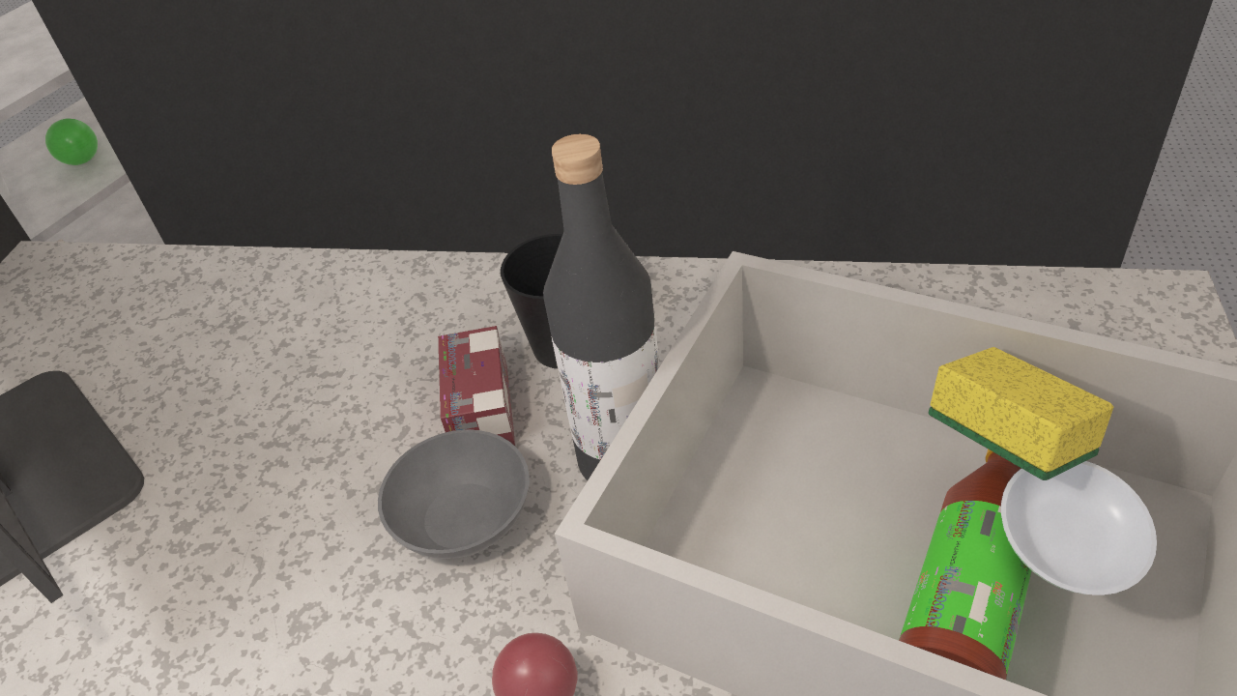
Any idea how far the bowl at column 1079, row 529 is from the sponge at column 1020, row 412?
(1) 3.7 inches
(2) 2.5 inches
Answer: 1
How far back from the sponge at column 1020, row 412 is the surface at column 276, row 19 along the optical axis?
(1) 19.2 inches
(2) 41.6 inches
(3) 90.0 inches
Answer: 1
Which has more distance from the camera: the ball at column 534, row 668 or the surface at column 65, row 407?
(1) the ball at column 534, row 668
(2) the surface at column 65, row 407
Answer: 2
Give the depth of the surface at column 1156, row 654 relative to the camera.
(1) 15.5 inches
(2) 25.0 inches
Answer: 2
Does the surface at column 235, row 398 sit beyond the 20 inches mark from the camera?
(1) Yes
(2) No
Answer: 1
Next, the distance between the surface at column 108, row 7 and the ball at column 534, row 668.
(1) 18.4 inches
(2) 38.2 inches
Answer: 2
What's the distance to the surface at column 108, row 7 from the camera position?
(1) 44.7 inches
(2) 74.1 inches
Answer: 1
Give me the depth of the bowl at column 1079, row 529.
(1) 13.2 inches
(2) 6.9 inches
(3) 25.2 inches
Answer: 3
